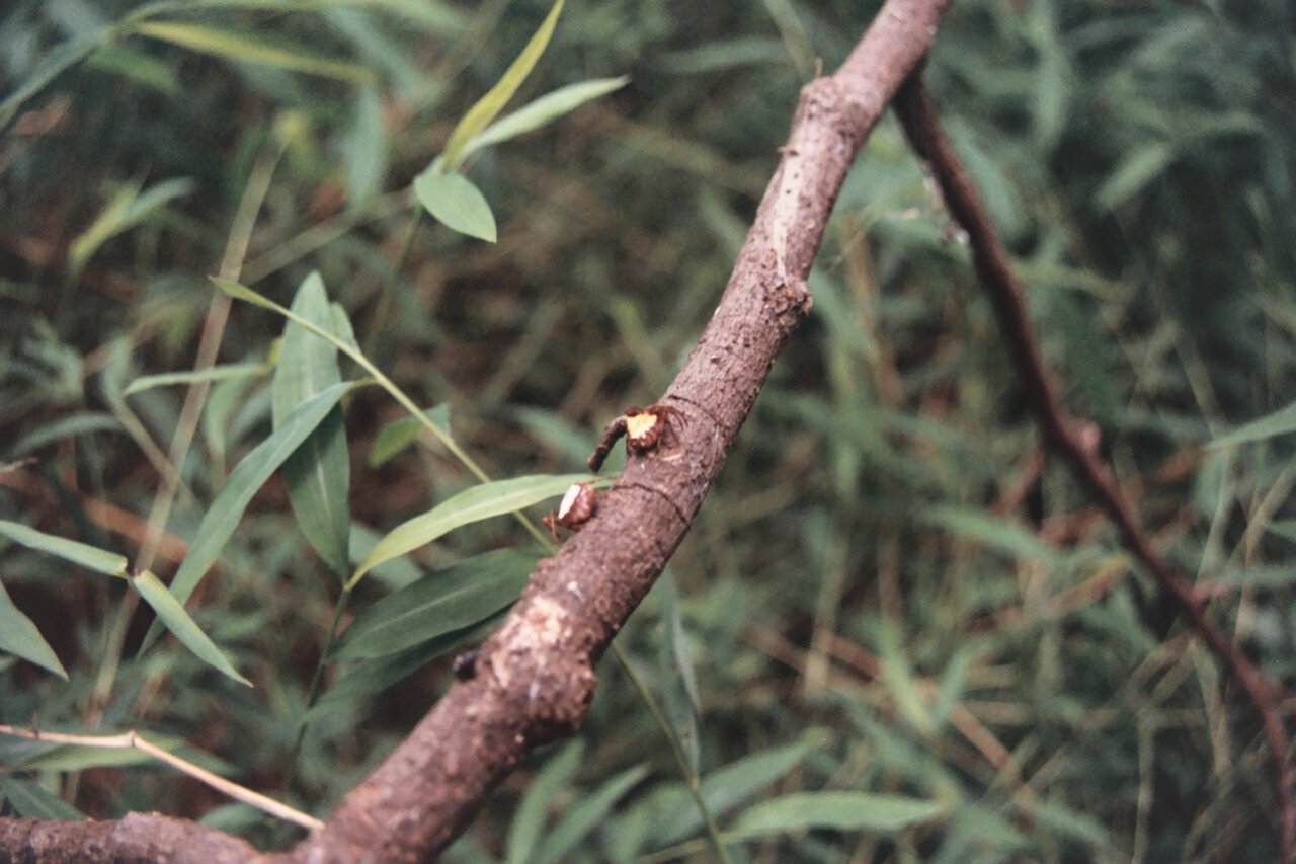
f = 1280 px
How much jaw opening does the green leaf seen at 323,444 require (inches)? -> About 0.6 in.
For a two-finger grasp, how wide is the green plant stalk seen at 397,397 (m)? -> About 0.002 m.
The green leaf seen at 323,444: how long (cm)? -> About 6.8 cm.
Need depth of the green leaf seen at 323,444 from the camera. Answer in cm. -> About 30.0 cm.
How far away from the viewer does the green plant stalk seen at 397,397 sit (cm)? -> About 28.3 cm.
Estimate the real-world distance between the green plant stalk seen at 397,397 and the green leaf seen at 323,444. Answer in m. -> About 0.029 m.
